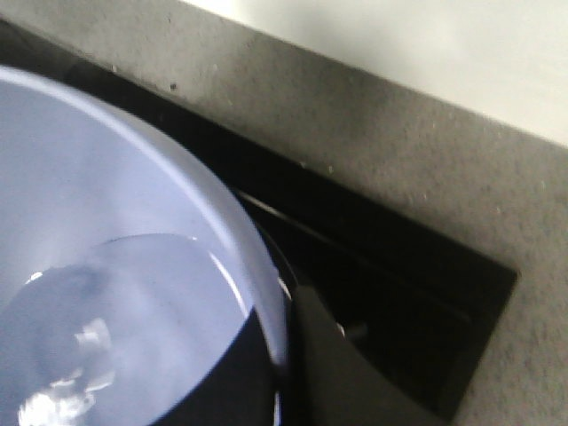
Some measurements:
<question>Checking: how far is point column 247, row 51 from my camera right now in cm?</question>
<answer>About 43.1 centimeters</answer>
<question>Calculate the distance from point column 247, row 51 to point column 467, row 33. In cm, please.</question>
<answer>About 21.6 centimeters</answer>
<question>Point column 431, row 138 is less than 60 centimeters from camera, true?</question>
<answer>Yes</answer>
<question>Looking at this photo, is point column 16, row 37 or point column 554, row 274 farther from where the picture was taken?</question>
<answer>Point column 16, row 37</answer>
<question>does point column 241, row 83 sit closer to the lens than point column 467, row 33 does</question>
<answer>No</answer>
